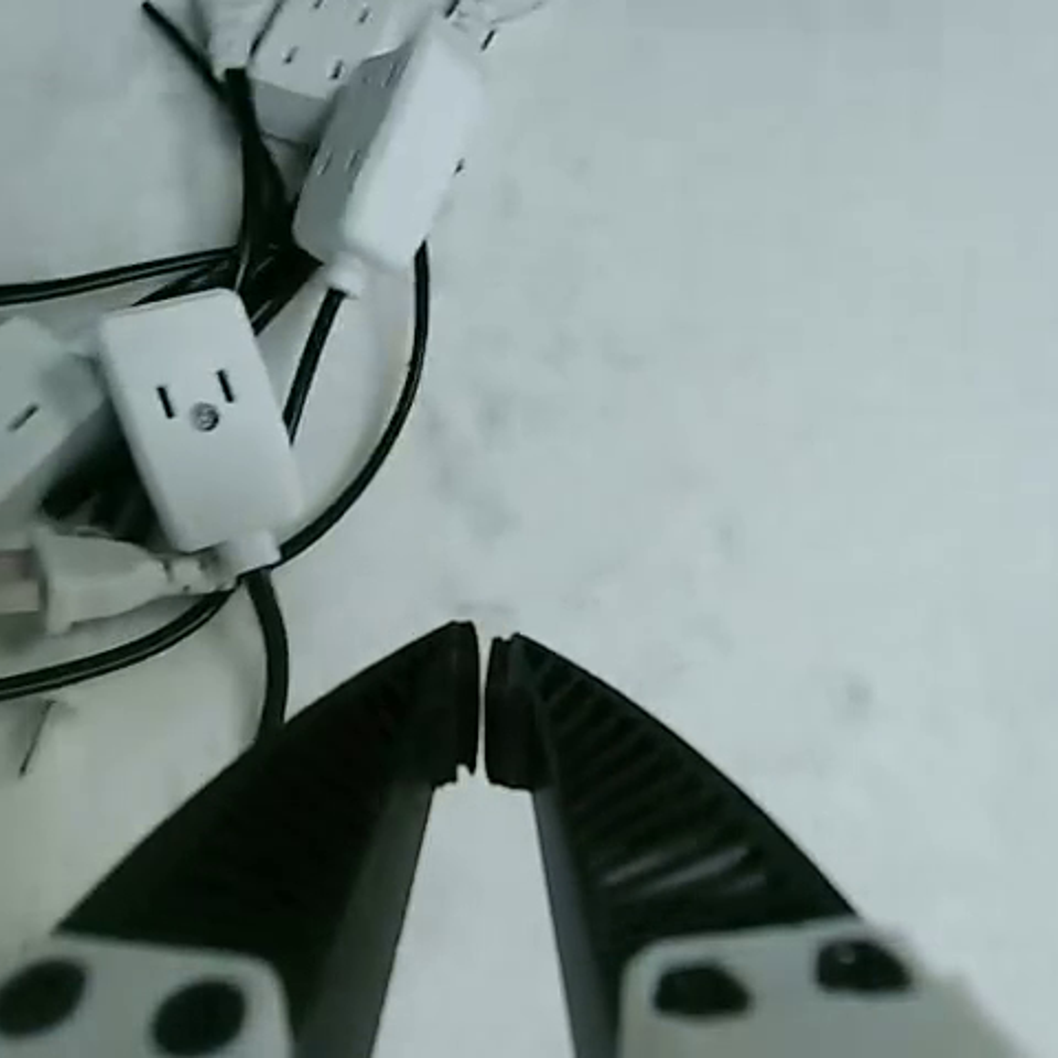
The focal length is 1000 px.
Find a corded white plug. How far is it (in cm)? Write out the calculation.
Pixel: (404, 115)
Endpoints: (328, 126), (450, 181)
Size in pixels = sqrt((450 - 328)**2 + (181 - 126)**2) = 134 px
Real size ~ 3.3 cm
Distance = focal length * real size / size in pixels = 1000 * 3.3 / 134 = 24.6 cm
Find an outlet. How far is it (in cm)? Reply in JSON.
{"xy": [316, 42], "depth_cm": 25.4}
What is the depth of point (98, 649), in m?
0.211
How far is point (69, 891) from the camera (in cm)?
19.6
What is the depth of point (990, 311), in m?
0.293
